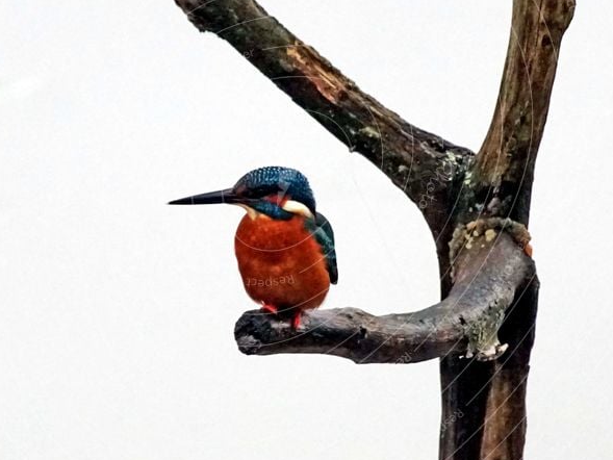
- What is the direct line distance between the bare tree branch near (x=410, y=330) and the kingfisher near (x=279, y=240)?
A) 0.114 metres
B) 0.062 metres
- A
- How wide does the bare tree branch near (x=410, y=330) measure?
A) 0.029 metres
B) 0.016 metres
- A
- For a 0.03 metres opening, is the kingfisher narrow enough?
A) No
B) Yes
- A
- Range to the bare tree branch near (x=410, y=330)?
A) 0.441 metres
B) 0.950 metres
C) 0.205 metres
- B
